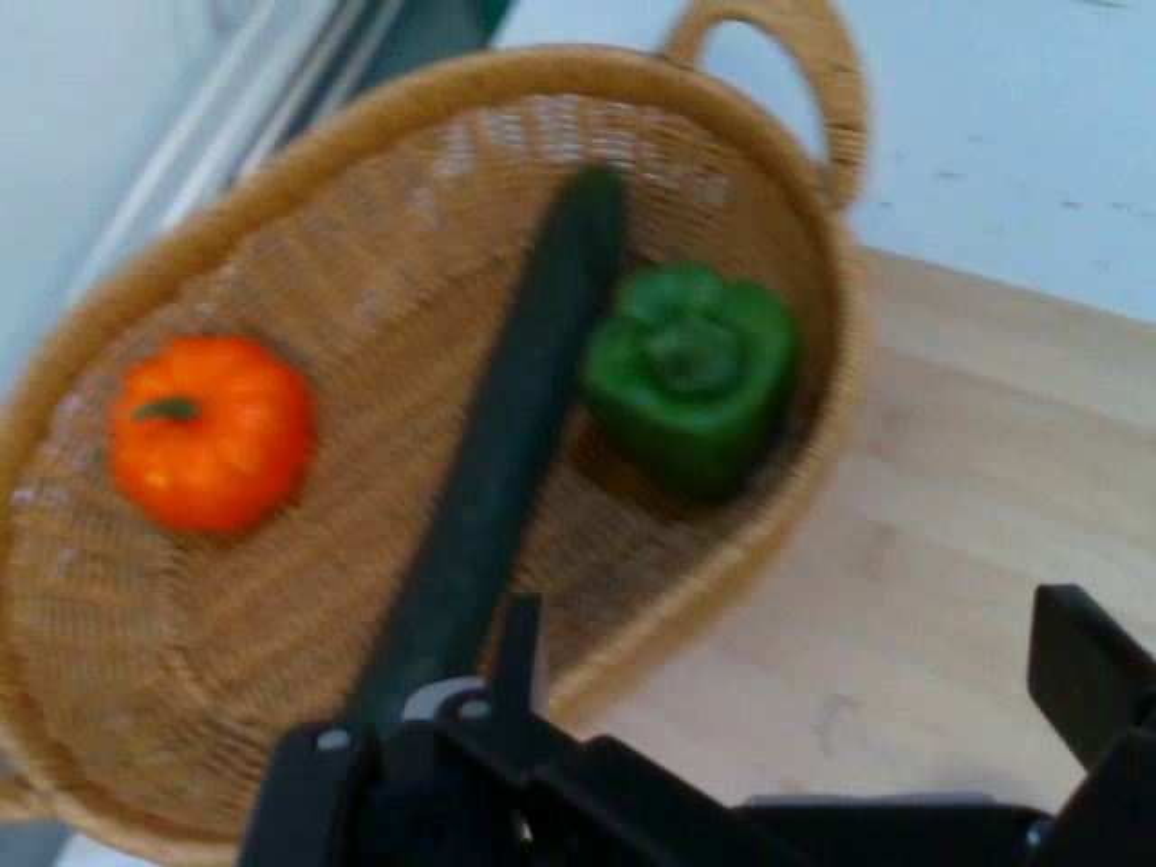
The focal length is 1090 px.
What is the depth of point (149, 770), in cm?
39.1
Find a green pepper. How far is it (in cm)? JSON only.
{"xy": [690, 371], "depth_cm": 37.0}
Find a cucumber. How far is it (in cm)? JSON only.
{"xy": [497, 472], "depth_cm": 39.9}
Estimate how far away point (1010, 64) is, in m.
0.50
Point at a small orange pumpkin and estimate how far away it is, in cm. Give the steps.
Pixel: (208, 428)
Endpoints: (212, 336), (212, 531)
Size in pixels = 531 - 336 = 195 px
True size ~ 8.0 cm
Distance from the camera = focal length * true size / size in pixels = 1090 * 8.0 / 195 = 44.7 cm
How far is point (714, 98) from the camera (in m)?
0.43
